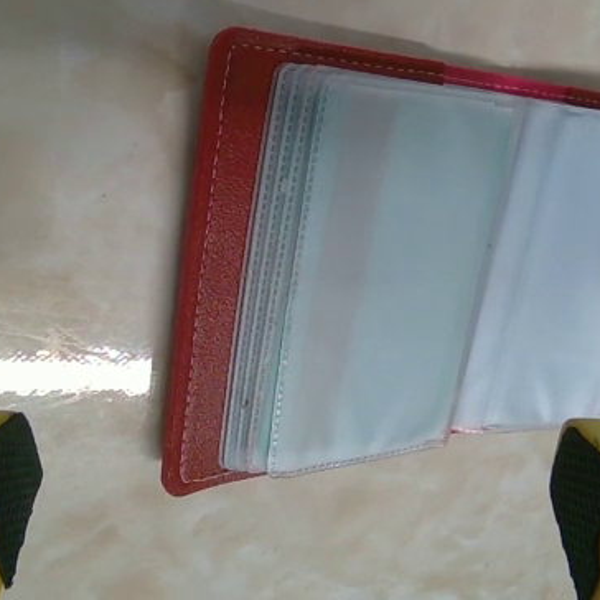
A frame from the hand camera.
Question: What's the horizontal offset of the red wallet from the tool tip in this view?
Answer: Left by 10 mm.

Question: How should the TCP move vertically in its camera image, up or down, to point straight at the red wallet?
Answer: Up.

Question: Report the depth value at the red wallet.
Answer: Approximately 128 mm.

